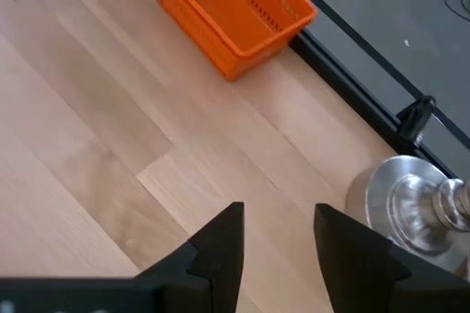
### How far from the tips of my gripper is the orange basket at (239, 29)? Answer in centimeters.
31.9 centimeters

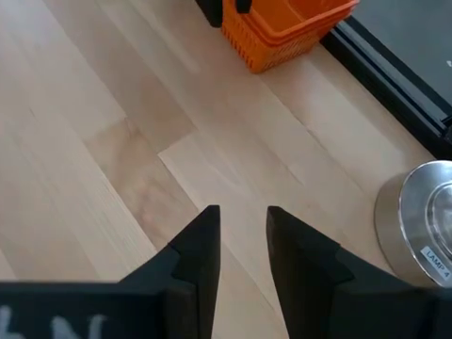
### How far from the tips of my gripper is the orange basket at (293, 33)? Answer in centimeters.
22.9 centimeters

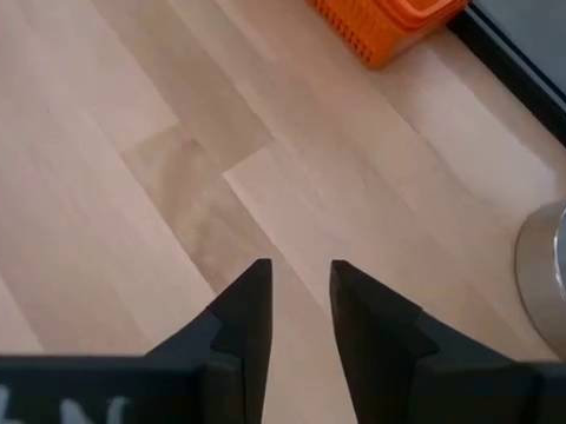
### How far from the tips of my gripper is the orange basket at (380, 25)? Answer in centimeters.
22.8 centimeters

